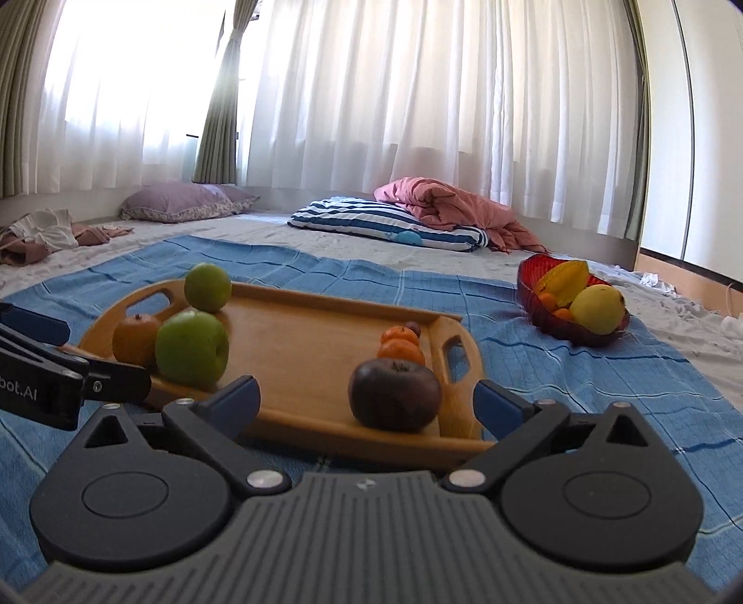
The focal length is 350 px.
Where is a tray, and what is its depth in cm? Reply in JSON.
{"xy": [313, 338], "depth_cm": 35.8}
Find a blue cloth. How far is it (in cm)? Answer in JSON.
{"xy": [641, 370], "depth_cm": 34.7}
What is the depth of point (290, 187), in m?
1.750
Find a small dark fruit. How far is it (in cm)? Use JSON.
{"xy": [395, 395], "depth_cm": 20.9}
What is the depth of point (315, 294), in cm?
44.0
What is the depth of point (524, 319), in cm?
49.4
